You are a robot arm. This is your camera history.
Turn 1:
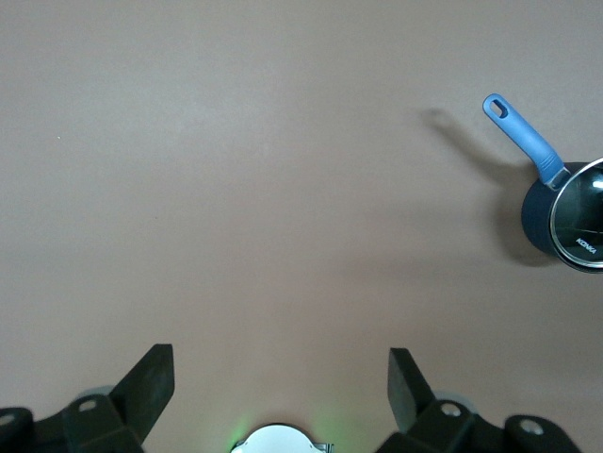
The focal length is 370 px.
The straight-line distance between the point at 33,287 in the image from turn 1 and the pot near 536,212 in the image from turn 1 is 87.5 centimetres.
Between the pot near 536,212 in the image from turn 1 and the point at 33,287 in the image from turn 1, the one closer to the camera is the pot near 536,212 in the image from turn 1.
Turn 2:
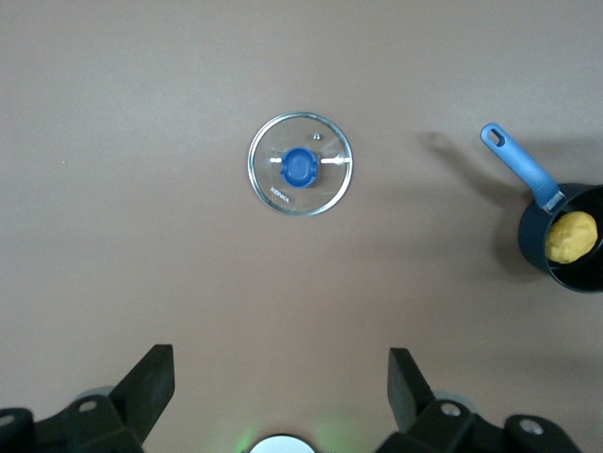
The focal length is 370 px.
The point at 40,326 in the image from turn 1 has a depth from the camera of 67.5 centimetres.
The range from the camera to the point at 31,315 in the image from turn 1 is 67.1 centimetres.
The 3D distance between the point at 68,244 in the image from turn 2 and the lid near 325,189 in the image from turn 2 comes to 47.0 centimetres.
